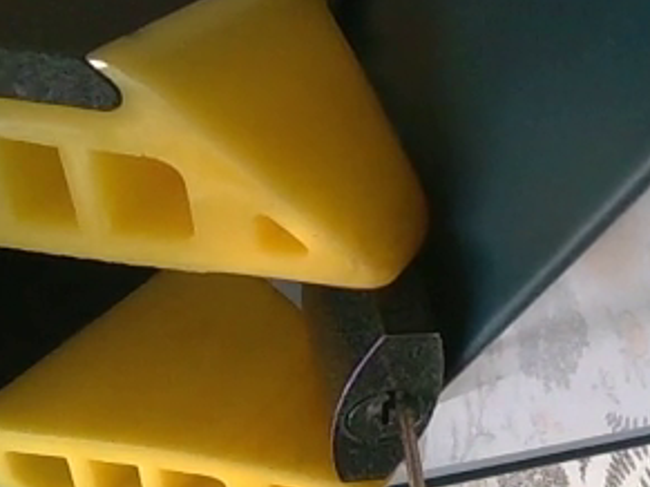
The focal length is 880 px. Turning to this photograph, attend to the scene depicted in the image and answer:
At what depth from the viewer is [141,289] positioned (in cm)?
15.8

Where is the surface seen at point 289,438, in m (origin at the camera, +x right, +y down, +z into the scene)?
(-0.005, 0.028, 0.124)

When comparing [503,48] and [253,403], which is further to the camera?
[253,403]

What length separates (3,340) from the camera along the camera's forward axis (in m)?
0.149

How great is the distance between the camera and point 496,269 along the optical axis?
9.6cm

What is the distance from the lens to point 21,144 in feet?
0.331

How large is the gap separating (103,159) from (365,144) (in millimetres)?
29

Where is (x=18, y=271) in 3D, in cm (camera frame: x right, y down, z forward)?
(-5.3, 0.5, 16.1)

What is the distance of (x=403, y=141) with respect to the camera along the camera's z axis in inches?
4.36

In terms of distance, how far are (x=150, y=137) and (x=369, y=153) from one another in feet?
0.083

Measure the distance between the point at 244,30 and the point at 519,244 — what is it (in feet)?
0.126

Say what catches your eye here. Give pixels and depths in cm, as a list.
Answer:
- padlock (385, 354): 10.4 cm
- keyhole (374, 418): 11.1 cm

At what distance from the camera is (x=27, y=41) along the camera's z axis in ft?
0.305

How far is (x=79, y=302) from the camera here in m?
0.156

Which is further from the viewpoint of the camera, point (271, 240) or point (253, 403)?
point (253, 403)

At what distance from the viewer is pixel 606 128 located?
7.4cm

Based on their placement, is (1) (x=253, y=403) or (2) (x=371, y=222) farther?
(1) (x=253, y=403)

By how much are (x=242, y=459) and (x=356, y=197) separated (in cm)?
4.4
